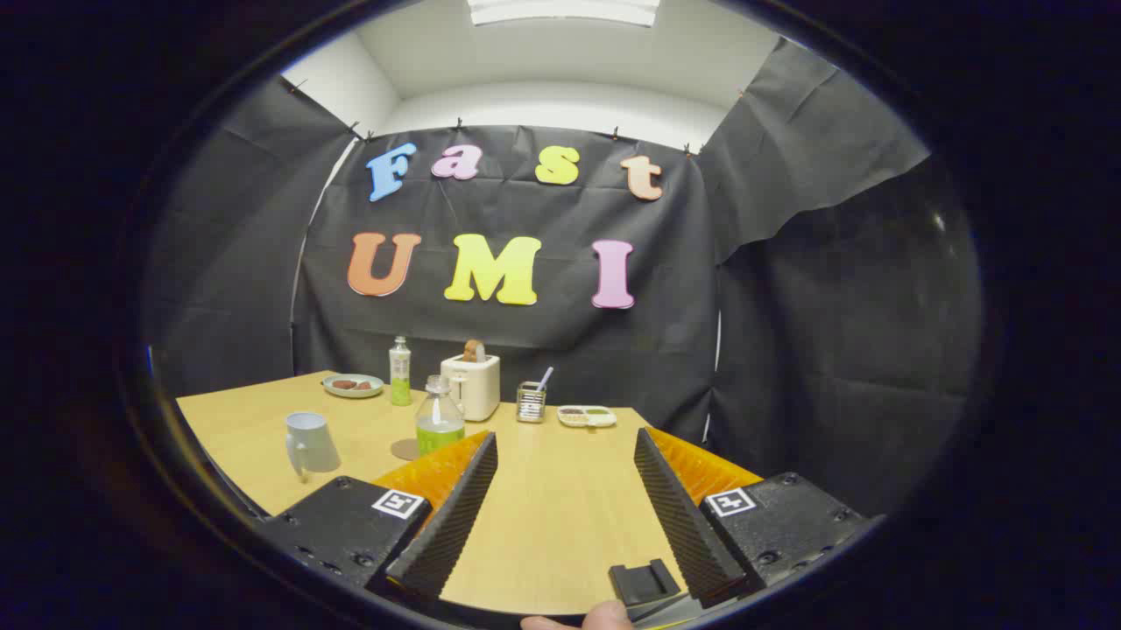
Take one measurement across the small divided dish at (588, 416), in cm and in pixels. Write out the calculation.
Actual size ≈ 15.8 cm
Edges: (557, 416), (616, 416)
Size in the image = 616 − 557 = 59 px
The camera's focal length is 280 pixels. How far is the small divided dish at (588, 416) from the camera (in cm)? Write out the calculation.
Distance from the camera = focal length × actual size / size in the image = 280 × 15.8 / 59 = 75.0 cm
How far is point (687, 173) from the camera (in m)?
1.046
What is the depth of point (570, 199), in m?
1.042
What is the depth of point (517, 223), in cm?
101.7
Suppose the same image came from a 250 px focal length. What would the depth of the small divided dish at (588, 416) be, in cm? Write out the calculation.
Distance from the camera = focal length × actual size / size in the image = 250 × 15.8 / 59 = 66.9 cm
